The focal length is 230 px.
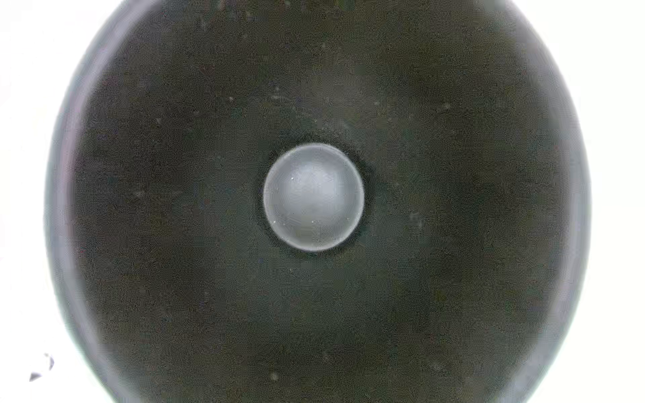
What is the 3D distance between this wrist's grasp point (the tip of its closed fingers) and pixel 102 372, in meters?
0.065

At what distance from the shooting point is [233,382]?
0.211 ft

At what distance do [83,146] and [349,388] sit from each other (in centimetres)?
8.7

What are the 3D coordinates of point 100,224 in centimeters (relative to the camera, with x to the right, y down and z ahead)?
(-5.7, 0.9, 6.0)

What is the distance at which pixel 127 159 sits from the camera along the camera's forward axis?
0.063 m

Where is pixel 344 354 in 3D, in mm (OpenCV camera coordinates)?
(10, 53, 77)

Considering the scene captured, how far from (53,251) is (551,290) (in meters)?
0.120

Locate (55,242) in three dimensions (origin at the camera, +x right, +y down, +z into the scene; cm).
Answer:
(-6.2, 1.2, 5.4)

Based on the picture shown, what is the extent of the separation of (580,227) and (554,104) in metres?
0.028

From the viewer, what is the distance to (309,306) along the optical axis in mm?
98

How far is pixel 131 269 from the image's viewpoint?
0.215ft

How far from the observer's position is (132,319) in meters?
0.060

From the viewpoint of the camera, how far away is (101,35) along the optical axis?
5.5cm

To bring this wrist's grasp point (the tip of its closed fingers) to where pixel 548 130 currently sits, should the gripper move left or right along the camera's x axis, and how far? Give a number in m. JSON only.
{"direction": "right", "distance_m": 0.060}

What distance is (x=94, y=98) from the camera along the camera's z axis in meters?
0.054

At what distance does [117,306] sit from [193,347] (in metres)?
0.023

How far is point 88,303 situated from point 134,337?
0.044 feet

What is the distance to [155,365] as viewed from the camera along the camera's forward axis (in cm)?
5.8

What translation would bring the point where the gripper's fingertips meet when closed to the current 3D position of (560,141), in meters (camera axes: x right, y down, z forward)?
(0.062, -0.062, -0.039)

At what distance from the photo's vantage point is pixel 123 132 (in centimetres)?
6.0

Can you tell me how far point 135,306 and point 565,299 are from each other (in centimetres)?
10.8
